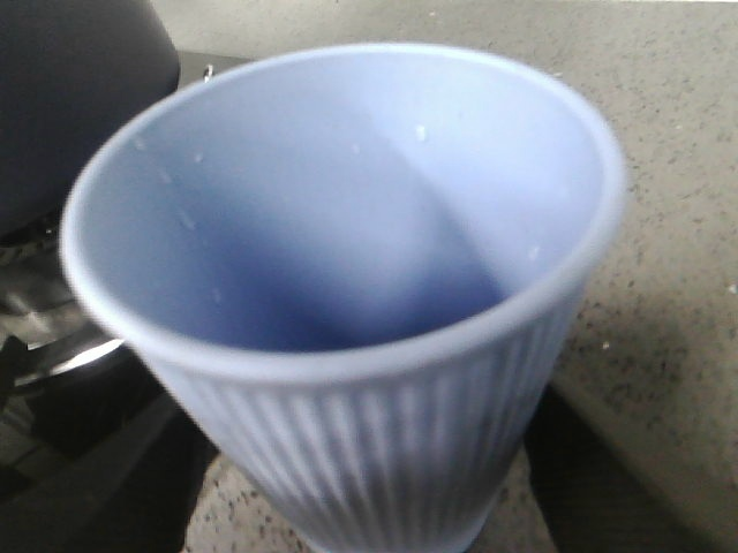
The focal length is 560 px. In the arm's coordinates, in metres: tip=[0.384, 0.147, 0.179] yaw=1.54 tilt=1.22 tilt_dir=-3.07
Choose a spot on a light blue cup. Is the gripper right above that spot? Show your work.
Light blue cup: pixel (344, 242)
Spot straight below the gripper: (432, 528)
Offset right in the picture ~ -0.002 m
Offset up in the picture ~ 0.036 m
Picture right, in the arm's axes = (cos(yaw), sin(yaw)) = (cos(1.54), sin(1.54)) = (0.031, 1.000)
Picture up, in the arm's axes = (-sin(yaw), cos(yaw)) = (-1.000, 0.031)
Move = offset right * picture right + offset up * picture up = -0.002 * (0.031, 1.000) + 0.036 * (-1.000, 0.031) = (-0.036, -0.001) m
Target = tip + move = (0.384, 0.147) + (-0.036, -0.001) = (0.348, 0.146) m
Distance to move = sqrt((-0.036)**2 + (-0.001)**2) = 0.036 m
Lined up (within 0.02 m)? 0.036 >= 0.02, so no
